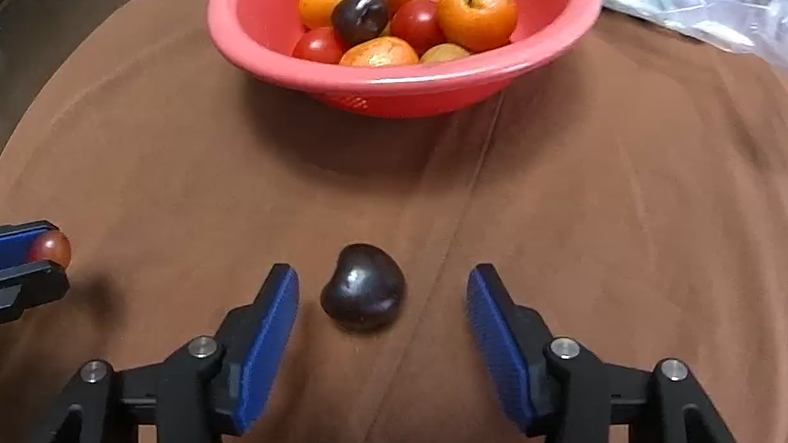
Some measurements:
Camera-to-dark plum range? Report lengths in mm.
It's about 122 mm away.

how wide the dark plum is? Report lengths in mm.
26 mm or so.

